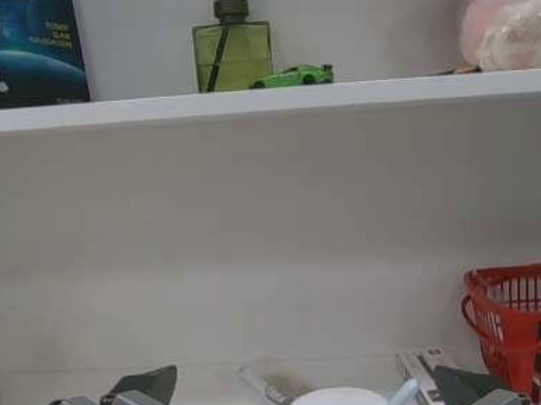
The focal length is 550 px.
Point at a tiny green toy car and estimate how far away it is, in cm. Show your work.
Position in the image: (293, 76)
Endpoints: (260, 78), (333, 73)
Span in the image = √((333 - 260)² + (78 - 73)²) = 73 px
Actual span ≈ 6.8 cm
Distance = focal length · actual span / span in the image = 550 · 6.8 / 73 = 51.2 cm
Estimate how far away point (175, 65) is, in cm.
68.0
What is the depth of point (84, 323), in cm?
75.9
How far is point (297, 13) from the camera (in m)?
0.662
